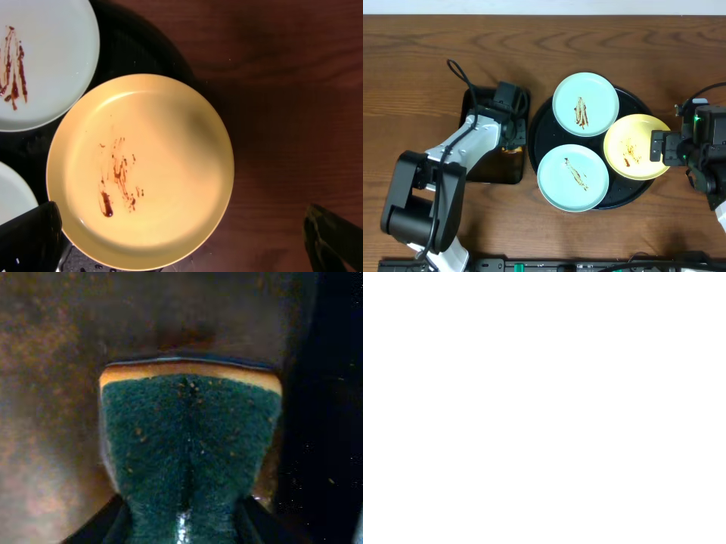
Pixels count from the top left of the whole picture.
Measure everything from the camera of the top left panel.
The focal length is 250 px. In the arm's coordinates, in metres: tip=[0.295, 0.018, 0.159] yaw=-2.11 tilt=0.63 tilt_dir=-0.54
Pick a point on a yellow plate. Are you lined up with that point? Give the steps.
Yellow plate: at (165, 137)
Spot straight below the gripper: (179, 201)
Offset right in the image ~ -0.015 m
Offset up in the image ~ 0.066 m
Image right, in the arm's axes = (cos(yaw), sin(yaw)) = (cos(-2.11), sin(-2.11)) = (-0.513, -0.858)
Image up, in the arm's axes = (-sin(yaw), cos(yaw)) = (0.858, -0.513)
Move = offset right * image right + offset up * image up = -0.015 * (-0.513, -0.858) + 0.066 * (0.858, -0.513) = (0.064, -0.021) m
Goal = tip + move = (0.295, 0.018) + (0.064, -0.021) = (0.359, -0.003) m
Distance to move = sqrt(0.064**2 + (-0.021)**2) = 0.067 m
Lined up (within 0.02 m)? 0.067 >= 0.02, so no
